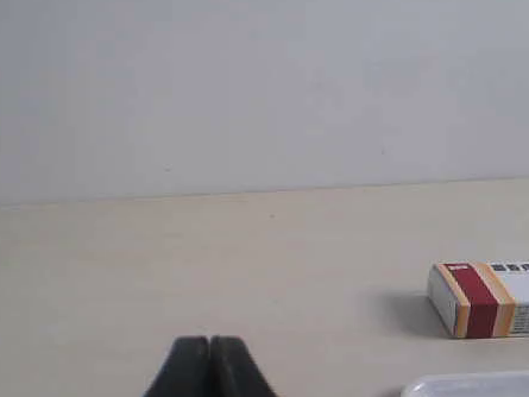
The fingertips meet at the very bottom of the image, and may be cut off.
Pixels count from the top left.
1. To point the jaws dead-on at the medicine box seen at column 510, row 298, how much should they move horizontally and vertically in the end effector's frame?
Go 0.218m to the right and 0.130m down.
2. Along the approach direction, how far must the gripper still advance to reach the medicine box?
About 0.282m, forward only.
